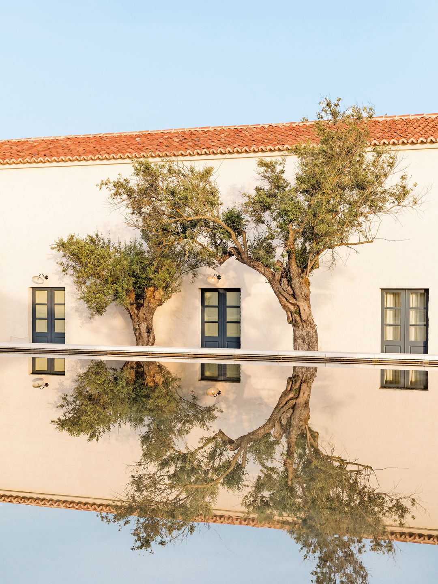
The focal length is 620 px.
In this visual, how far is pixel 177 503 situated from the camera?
481 cm

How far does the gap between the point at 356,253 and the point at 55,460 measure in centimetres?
1191

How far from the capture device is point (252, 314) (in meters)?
17.1

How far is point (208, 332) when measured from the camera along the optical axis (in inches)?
695

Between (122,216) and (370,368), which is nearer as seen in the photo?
(370,368)

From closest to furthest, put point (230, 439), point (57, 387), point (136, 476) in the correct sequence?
point (136, 476) < point (230, 439) < point (57, 387)

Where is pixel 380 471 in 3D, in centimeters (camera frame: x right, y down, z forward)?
(149, 165, 572)

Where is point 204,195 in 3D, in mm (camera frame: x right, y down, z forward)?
(-331, -2152, 13875)

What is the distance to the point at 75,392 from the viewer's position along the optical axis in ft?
32.3

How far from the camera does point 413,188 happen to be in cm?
1385

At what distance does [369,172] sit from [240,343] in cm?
615

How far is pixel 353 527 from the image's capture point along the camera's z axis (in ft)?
14.2

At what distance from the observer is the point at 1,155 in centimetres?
1888

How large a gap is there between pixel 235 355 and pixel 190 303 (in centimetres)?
299

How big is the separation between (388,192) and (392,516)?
10.2 m

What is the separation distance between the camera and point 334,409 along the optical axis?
8.55 metres

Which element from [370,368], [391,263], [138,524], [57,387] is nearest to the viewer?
[138,524]

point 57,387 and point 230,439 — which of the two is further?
point 57,387

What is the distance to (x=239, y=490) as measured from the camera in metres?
5.11

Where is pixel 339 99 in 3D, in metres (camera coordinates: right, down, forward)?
(2.60, -4.17, 13.41)

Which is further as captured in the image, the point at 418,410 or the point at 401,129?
the point at 401,129

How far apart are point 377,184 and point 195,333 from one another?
6.74 m

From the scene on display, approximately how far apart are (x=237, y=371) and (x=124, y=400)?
13.3 ft
